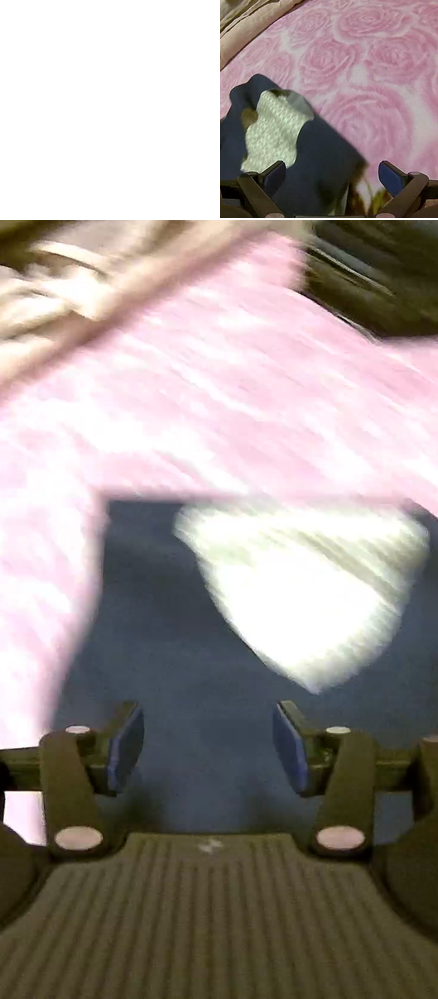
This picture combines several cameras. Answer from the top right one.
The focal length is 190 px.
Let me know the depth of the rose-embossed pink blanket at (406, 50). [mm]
The rose-embossed pink blanket at (406, 50) sits about 268 millimeters away.
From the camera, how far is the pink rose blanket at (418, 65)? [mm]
247 millimeters, roughly.
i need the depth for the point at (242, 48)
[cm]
Approximately 55.0 centimeters.
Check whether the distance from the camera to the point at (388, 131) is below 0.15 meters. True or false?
False
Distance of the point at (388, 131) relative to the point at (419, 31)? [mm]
That's roughly 185 millimeters.
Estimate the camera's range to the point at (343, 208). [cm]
The depth is 19.8 centimeters.
